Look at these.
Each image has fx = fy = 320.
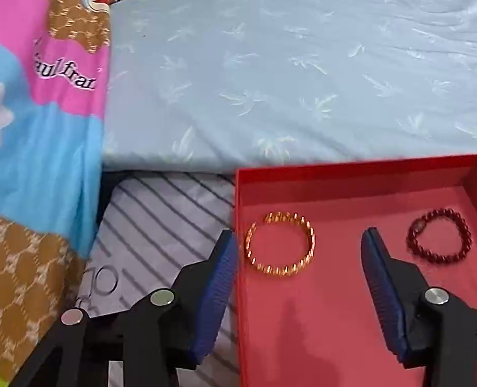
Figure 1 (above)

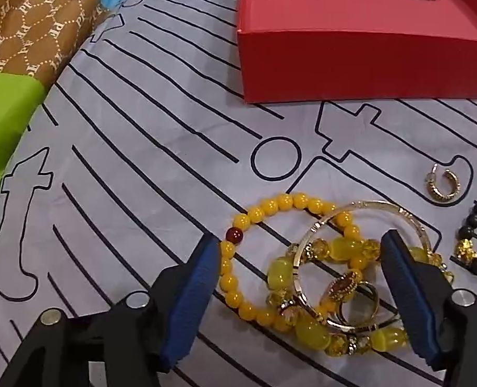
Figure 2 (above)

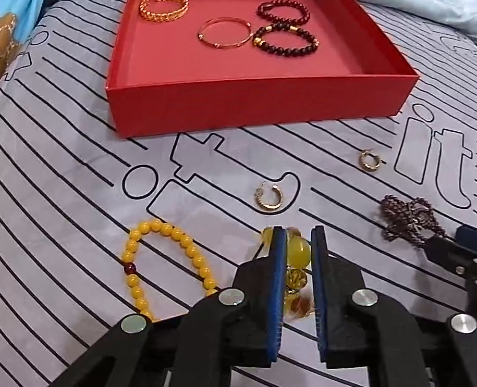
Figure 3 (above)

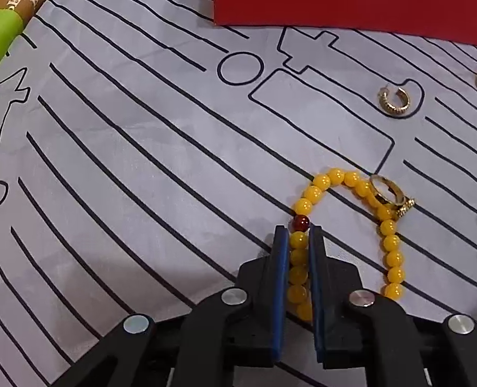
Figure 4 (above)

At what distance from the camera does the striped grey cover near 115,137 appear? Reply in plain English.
The depth of the striped grey cover near 115,137 is 5.8 in.
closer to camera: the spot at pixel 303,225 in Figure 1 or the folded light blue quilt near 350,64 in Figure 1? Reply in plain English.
Of the two, the spot at pixel 303,225 in Figure 1 and the folded light blue quilt near 350,64 in Figure 1, the one nearest the camera is the spot at pixel 303,225 in Figure 1.
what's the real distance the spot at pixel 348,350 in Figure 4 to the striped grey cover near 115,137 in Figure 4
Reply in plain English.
distance from the spot at pixel 348,350 in Figure 4 to the striped grey cover near 115,137 in Figure 4 is roughly 5.2 in
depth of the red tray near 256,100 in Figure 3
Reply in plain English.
The red tray near 256,100 in Figure 3 sits 8.5 in from the camera.
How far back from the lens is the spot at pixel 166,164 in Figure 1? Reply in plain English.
Looking through the camera, the spot at pixel 166,164 in Figure 1 is about 11.6 in away.
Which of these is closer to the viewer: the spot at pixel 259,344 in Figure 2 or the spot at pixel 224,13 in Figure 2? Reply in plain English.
Comparing how far the spot at pixel 259,344 in Figure 2 and the spot at pixel 224,13 in Figure 2 are from the camera, the nearer is the spot at pixel 259,344 in Figure 2.
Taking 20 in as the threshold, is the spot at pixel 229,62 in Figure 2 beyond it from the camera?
No.
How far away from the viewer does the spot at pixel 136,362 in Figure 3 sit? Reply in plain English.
The spot at pixel 136,362 in Figure 3 has a depth from the camera of 2.5 in.
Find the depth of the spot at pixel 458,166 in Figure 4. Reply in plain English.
From the lens, the spot at pixel 458,166 in Figure 4 is about 5.6 in away.
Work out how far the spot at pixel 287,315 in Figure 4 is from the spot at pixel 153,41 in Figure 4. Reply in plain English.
Going straight from the spot at pixel 287,315 in Figure 4 to the spot at pixel 153,41 in Figure 4 covers 6.5 in.
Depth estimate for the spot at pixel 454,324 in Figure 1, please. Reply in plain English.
The spot at pixel 454,324 in Figure 1 has a depth from the camera of 2.3 in.
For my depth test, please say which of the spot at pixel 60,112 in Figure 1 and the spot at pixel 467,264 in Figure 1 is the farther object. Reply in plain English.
Comparing the spot at pixel 467,264 in Figure 1 and the spot at pixel 60,112 in Figure 1, the more distant object is the spot at pixel 60,112 in Figure 1.
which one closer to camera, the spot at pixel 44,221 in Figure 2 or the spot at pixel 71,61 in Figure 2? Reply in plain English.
Of the spot at pixel 44,221 in Figure 2 and the spot at pixel 71,61 in Figure 2, the one in front from the camera's view is the spot at pixel 44,221 in Figure 2.
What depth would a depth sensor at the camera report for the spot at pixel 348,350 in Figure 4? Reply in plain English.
The z-distance from the camera to the spot at pixel 348,350 in Figure 4 is 2.6 in.
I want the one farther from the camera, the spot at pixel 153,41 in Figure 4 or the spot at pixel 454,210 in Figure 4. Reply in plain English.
Measured from the camera, the farther of the spot at pixel 153,41 in Figure 4 and the spot at pixel 454,210 in Figure 4 is the spot at pixel 153,41 in Figure 4.
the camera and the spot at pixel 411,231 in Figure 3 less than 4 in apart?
No.
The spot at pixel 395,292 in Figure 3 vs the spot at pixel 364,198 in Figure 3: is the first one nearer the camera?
Yes.
